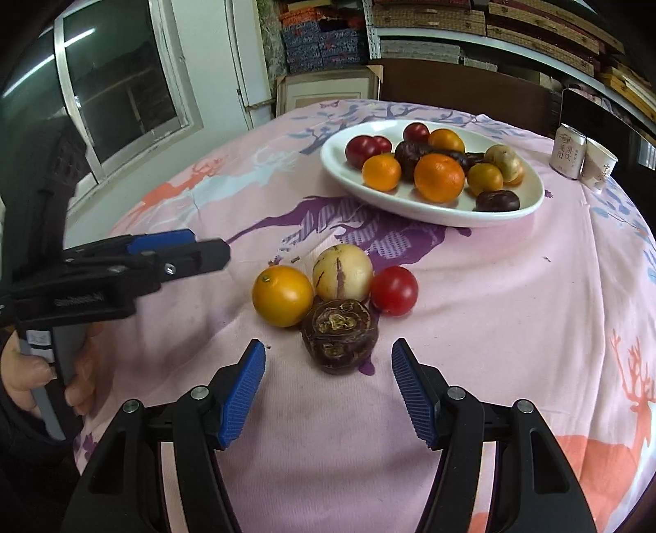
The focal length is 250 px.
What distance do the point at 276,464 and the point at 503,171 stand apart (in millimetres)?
295

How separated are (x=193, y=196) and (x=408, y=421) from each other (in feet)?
1.146

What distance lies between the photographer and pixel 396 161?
0.211m

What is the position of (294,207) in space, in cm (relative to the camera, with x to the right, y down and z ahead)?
(-3.6, -7.2, 24.5)

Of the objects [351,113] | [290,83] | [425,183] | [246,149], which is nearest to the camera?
[425,183]

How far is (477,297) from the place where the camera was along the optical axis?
0.152 metres

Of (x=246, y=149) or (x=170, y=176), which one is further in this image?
(x=170, y=176)

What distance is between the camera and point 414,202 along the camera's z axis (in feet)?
0.548

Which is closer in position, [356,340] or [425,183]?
[356,340]

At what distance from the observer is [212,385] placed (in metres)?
0.082

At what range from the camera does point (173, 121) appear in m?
0.945

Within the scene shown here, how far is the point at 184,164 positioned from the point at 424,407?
1.386 metres

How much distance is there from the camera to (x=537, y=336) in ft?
0.407

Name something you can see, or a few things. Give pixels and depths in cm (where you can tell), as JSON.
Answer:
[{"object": "red tomato", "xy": [395, 290], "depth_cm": 14.1}, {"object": "drink can", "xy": [569, 152]}, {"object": "paper cup", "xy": [599, 166]}, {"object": "dark purple fruit", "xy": [340, 335], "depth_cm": 12.7}, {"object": "pale striped melon", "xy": [342, 273], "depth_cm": 14.6}, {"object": "white plate", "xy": [332, 158]}]

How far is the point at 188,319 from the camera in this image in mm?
169

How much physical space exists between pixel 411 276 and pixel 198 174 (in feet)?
1.228

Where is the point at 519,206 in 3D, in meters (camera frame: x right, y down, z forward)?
(0.161, -0.062, 0.163)

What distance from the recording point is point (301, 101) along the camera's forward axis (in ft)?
3.822
